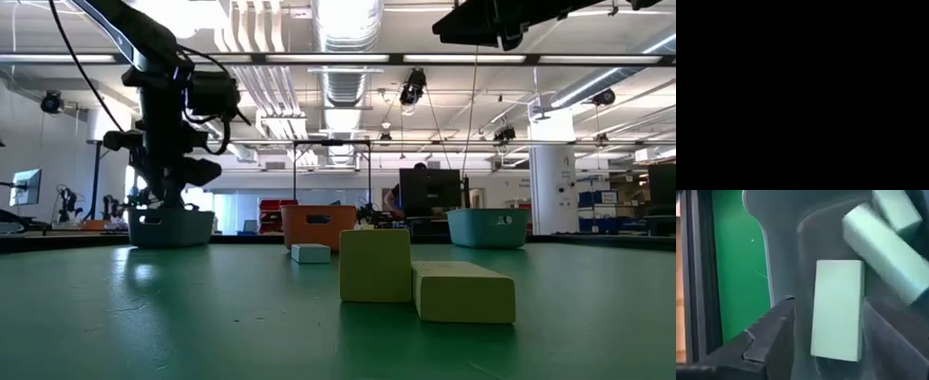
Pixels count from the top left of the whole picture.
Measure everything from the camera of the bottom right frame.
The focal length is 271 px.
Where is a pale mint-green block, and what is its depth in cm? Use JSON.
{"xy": [836, 308], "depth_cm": 16.0}
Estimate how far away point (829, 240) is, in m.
0.190
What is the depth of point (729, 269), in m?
0.217
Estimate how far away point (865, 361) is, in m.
0.165
